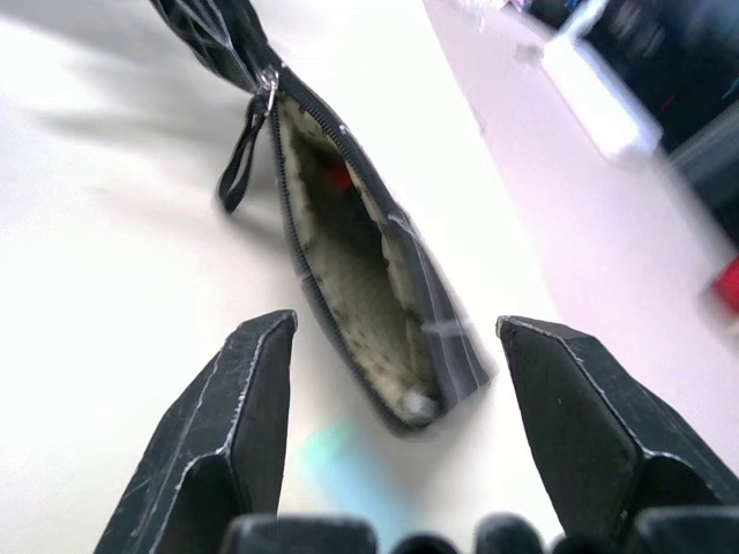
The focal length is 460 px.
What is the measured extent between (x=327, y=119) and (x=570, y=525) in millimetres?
154

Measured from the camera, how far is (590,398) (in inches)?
2.65

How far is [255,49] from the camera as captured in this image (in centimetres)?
19.4

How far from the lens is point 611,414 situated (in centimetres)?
6.4

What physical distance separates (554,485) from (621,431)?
2.3 centimetres

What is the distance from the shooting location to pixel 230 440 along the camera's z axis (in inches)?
2.37

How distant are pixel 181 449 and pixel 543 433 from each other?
0.06 m

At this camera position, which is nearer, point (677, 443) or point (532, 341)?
point (677, 443)

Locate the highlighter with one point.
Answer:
[328, 450]

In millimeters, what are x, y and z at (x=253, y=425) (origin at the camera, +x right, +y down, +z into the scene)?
(-16, 22, 66)

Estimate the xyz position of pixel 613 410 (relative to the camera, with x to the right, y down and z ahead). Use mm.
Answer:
(35, 19, 64)

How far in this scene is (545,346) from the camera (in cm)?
8.2

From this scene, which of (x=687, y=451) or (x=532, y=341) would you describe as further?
(x=532, y=341)

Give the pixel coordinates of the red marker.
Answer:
(338, 176)

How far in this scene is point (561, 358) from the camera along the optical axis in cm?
7.6

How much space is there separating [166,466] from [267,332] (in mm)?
28

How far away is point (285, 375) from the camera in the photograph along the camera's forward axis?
0.09 meters

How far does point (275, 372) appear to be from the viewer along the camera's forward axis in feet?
0.26
